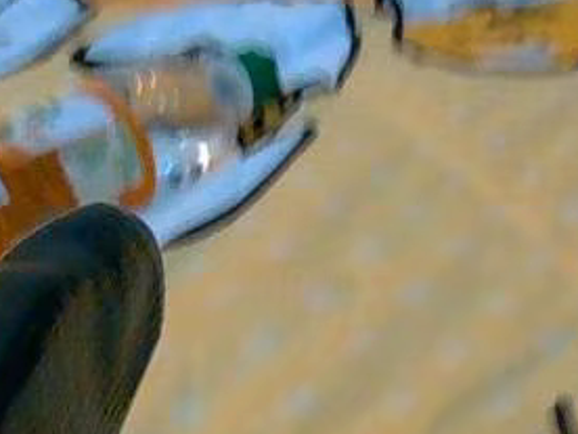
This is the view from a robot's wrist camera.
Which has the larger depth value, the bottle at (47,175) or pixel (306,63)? pixel (306,63)
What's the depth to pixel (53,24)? 457 mm
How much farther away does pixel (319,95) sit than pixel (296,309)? 113 mm
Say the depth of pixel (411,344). 256 mm
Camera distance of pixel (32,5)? 483 mm
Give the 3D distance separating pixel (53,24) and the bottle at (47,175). 192 mm
